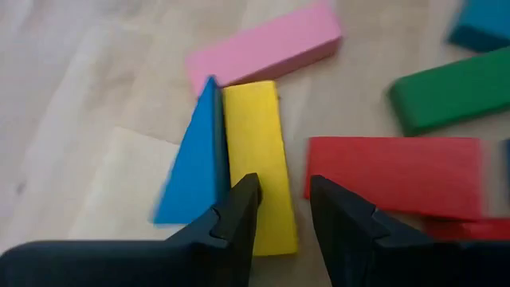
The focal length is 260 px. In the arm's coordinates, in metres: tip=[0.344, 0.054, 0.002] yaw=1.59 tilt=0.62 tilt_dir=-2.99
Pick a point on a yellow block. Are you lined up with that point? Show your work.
Yellow block: pixel (255, 160)
Spot straight below the gripper: (280, 190)
Error right in the image ≈ -0.011 m
Error up in the image ≈ 0.012 m
Image right, in the arm's axes = (cos(yaw), sin(yaw)) = (cos(1.59), sin(1.59)) = (-0.019, 1.000)
Image up, in the arm's axes = (-sin(yaw), cos(yaw)) = (-1.000, -0.019)
Move = error right * image right + error up * image up = -0.011 * (-0.019, 1.000) + 0.012 * (-1.000, -0.019) = (-0.012, -0.011) m
Goal = tip + move = (0.344, 0.054) + (-0.012, -0.011) = (0.332, 0.043) m
Distance to move = sqrt((-0.012)^2 + (-0.011)^2) = 0.016 m
Lined up (within 0.02 m)? 0.016 < 0.02, so yes
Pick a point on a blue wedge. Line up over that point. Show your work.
Blue wedge: pixel (195, 168)
Spot straight below the gripper: (280, 190)
Error right in the image ≈ -0.032 m
Error up in the image ≈ 0.007 m
Image right, in the arm's axes = (cos(yaw), sin(yaw)) = (cos(1.59), sin(1.59)) = (-0.019, 1.000)
Image up, in the arm's axes = (-sin(yaw), cos(yaw)) = (-1.000, -0.019)
Move = error right * image right + error up * image up = -0.032 * (-0.019, 1.000) + 0.007 * (-1.000, -0.019) = (-0.006, -0.032) m
Goal = tip + move = (0.344, 0.054) + (-0.006, -0.032) = (0.338, 0.022) m
Distance to move = sqrt((-0.006)^2 + (-0.032)^2) = 0.033 m
Lined up before the move (within 0.02 m)? 0.033 >= 0.02, so no
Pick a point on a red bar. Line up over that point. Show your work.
Red bar: pixel (394, 175)
Spot straight below the gripper: (280, 190)
Error right in the image ≈ 0.044 m
Error up in the image ≈ 0.004 m
Image right, in the arm's axes = (cos(yaw), sin(yaw)) = (cos(1.59), sin(1.59)) = (-0.019, 1.000)
Image up, in the arm's axes = (-sin(yaw), cos(yaw)) = (-1.000, -0.019)
Move = error right * image right + error up * image up = 0.044 * (-0.019, 1.000) + 0.004 * (-1.000, -0.019) = (-0.005, 0.044) m
Goal = tip + move = (0.344, 0.054) + (-0.005, 0.044) = (0.339, 0.098) m
Distance to move = sqrt((-0.005)^2 + 0.044^2) = 0.044 m
Lined up before the move (within 0.02 m)? 0.044 >= 0.02, so no
